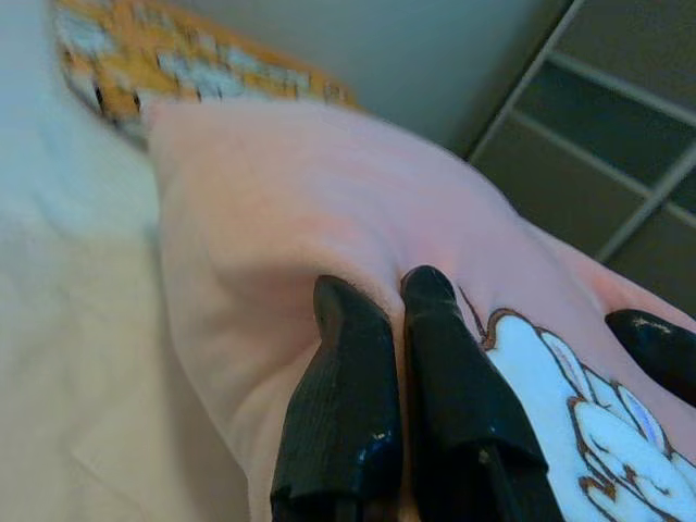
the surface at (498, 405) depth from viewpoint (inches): 2.5
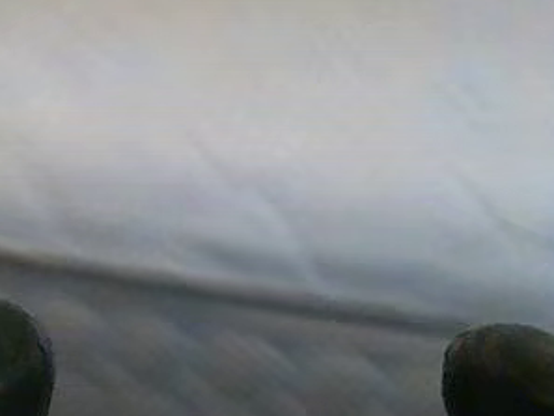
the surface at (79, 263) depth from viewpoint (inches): 19.6
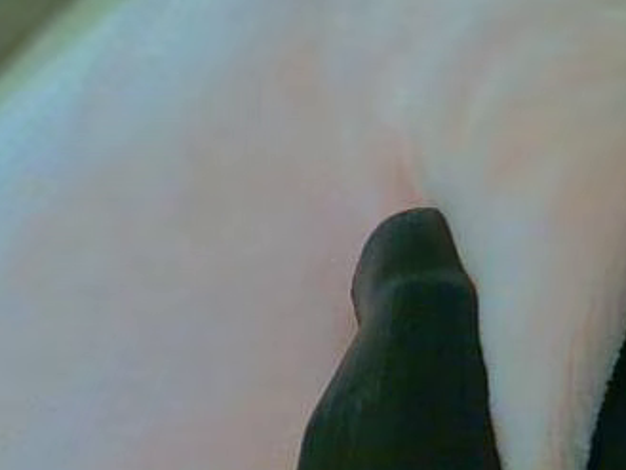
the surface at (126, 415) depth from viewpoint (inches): 4.5
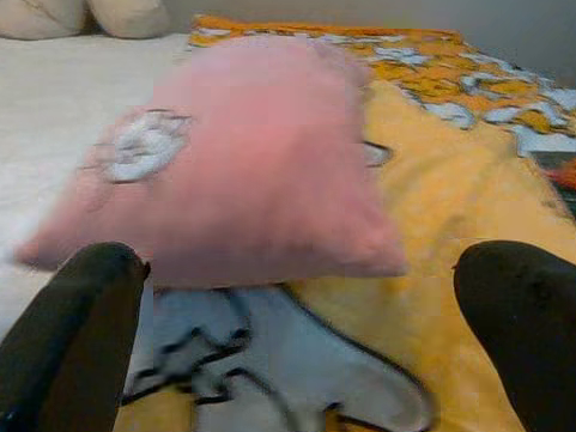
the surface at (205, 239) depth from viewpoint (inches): 11.7
